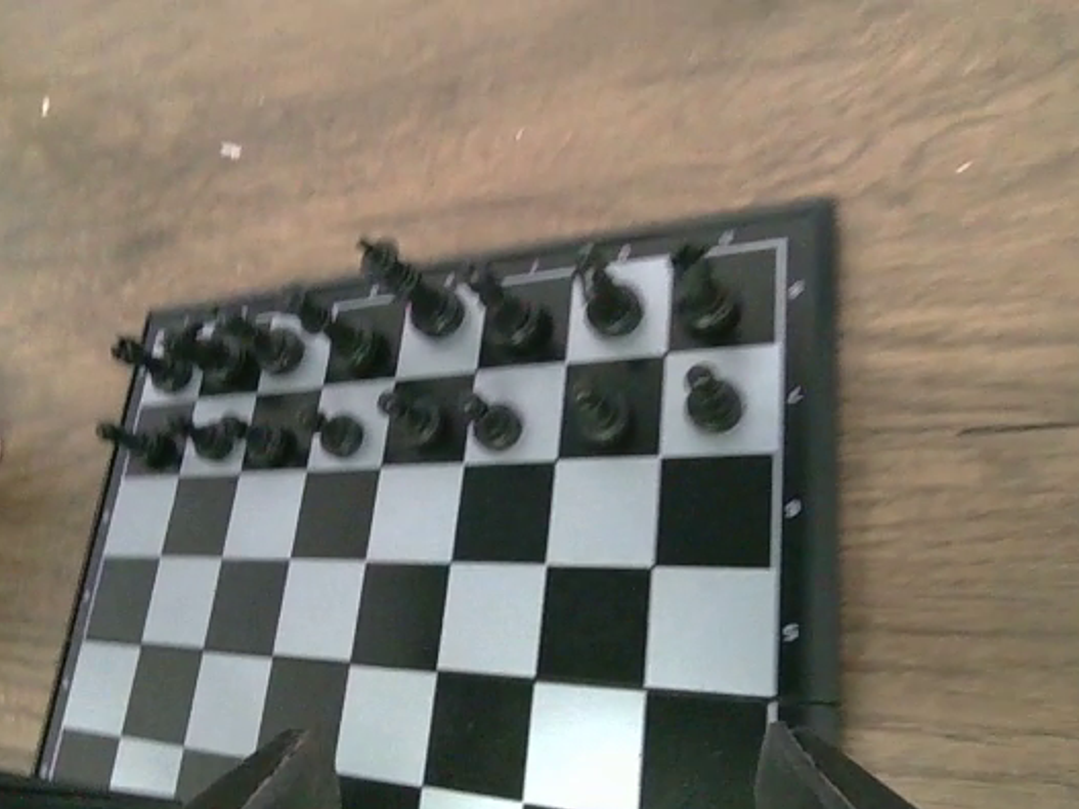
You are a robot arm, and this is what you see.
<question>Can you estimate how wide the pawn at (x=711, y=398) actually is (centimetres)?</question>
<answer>Roughly 1.5 cm.</answer>
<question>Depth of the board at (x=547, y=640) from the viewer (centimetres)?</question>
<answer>Roughly 22.4 cm.</answer>
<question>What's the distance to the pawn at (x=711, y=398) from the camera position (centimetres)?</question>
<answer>Roughly 20.9 cm.</answer>
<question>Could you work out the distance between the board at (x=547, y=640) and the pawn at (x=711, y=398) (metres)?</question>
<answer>Roughly 0.080 m.</answer>
